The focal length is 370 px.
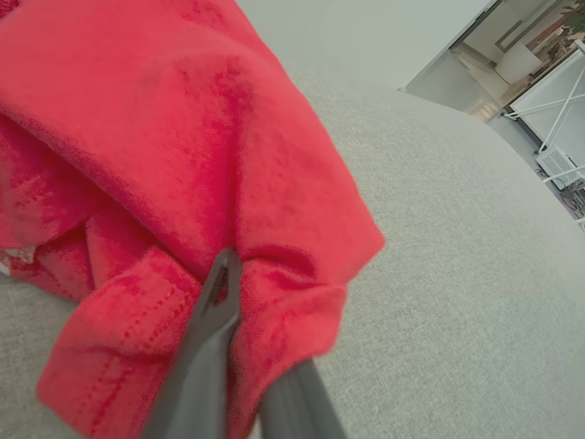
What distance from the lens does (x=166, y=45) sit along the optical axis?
0.12 meters

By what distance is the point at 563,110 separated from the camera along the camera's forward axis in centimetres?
318.5

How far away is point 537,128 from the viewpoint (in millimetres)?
3328

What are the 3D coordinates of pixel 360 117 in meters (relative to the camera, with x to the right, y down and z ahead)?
(0.066, -0.101, 0.387)

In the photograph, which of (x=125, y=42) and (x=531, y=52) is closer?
(x=125, y=42)

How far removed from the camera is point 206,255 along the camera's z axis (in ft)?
0.32

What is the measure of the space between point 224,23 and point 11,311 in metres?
0.13

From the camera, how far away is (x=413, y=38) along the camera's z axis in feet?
3.13

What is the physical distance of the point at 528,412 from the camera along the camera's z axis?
0.896 feet

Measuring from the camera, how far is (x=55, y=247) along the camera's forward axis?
0.360ft

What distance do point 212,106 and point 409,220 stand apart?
23.9 centimetres

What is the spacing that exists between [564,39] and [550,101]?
3.457 ft

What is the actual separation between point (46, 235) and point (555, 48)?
4869 mm

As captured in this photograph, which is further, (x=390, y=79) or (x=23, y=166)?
(x=390, y=79)

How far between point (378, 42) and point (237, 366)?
961 millimetres

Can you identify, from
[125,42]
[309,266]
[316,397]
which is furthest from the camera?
[125,42]

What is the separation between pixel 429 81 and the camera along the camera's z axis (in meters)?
2.91

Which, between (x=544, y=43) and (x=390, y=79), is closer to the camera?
(x=390, y=79)

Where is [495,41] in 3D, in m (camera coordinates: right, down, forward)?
(2.083, -1.845, 4.242)

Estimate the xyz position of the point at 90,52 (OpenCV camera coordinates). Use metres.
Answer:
(-0.058, -0.049, 0.100)

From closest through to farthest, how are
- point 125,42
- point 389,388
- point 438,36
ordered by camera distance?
point 125,42, point 389,388, point 438,36

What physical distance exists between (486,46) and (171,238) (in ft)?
16.31

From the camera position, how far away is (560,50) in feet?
12.79
